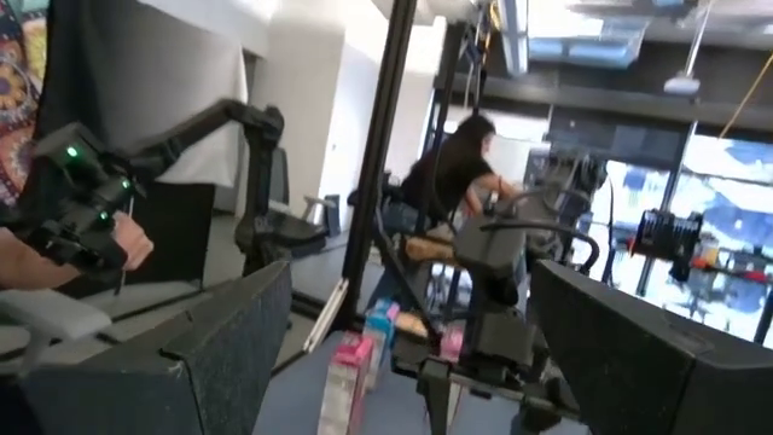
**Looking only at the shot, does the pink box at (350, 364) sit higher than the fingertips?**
no

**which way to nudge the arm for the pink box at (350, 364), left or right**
left

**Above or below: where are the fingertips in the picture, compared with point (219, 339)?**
above

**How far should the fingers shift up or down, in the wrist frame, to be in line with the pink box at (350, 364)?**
26.9 centimetres down

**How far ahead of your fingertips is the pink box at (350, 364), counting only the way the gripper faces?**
27.1 centimetres

